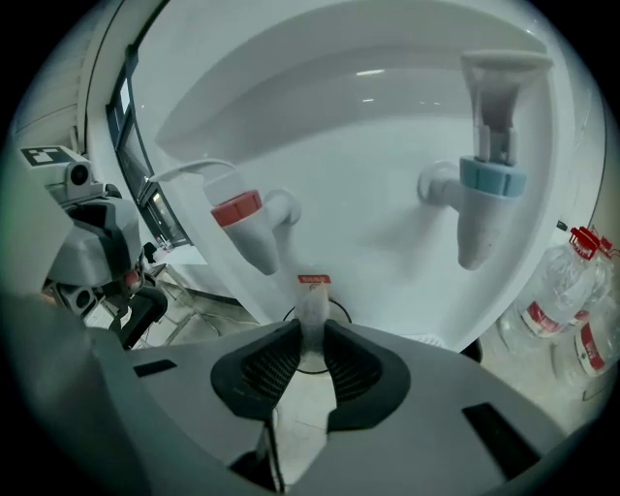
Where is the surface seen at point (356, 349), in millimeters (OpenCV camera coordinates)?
(24, 53, 66)

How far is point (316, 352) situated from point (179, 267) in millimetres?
1409

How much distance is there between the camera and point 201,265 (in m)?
0.827

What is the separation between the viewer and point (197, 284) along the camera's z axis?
3.227ft

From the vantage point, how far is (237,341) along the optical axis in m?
0.067

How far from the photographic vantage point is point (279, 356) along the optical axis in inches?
3.00

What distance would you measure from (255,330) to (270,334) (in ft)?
0.038

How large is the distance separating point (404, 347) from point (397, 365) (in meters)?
0.016

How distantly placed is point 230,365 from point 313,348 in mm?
73

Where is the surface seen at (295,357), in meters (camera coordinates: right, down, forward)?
(-0.012, 0.083, 0.095)

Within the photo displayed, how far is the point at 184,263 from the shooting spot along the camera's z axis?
935 mm

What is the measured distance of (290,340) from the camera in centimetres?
9.0

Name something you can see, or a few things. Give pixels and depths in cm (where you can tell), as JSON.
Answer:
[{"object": "dark ring", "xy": [336, 313]}, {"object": "blue tap", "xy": [484, 199]}, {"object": "red tap", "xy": [250, 226]}, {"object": "small translucent packet", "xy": [312, 303], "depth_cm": 10.8}, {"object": "white water dispenser", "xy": [368, 146]}]

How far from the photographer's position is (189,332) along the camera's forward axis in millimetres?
803

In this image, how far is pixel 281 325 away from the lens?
0.317ft
